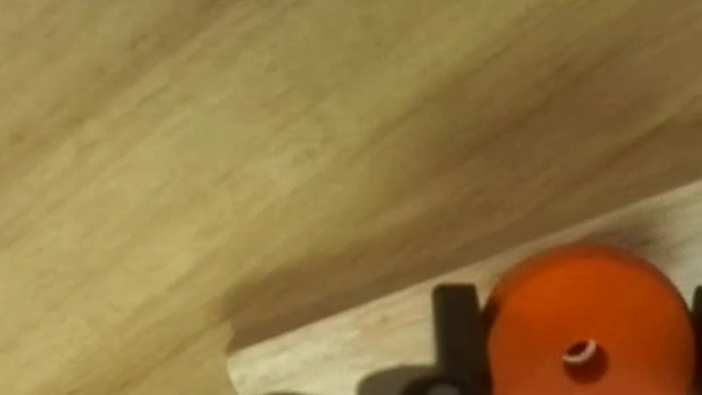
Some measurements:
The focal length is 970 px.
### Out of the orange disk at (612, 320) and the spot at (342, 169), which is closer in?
The orange disk at (612, 320)

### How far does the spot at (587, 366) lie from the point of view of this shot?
6.5 in

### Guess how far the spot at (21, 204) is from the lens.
8.0 in

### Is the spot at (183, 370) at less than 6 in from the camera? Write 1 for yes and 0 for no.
0

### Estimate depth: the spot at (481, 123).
7.5 in

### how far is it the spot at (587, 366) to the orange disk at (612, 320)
0.4 in

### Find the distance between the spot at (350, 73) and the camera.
7.5 in

